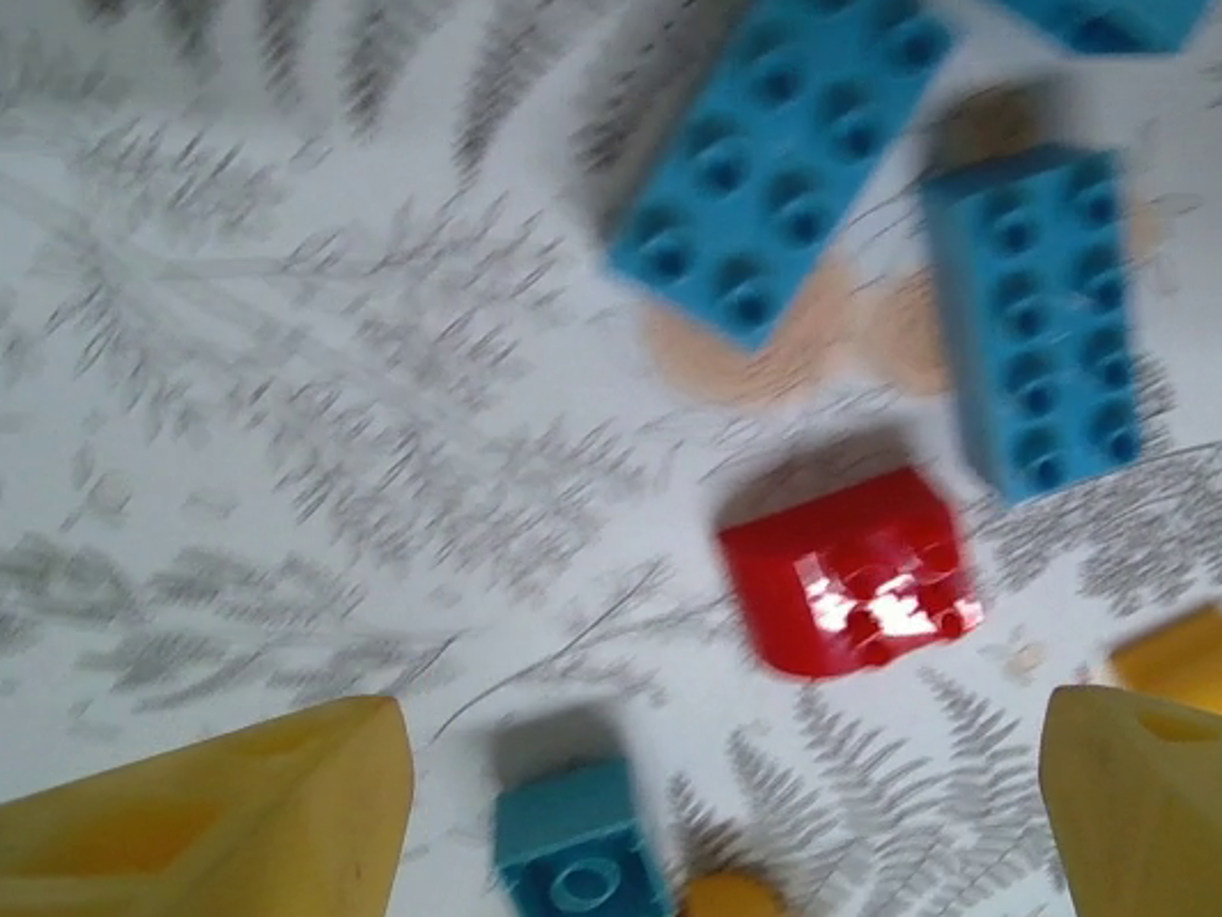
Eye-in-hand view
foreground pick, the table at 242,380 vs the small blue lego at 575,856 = table
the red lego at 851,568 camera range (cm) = 17.6
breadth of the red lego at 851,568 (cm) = 4.6
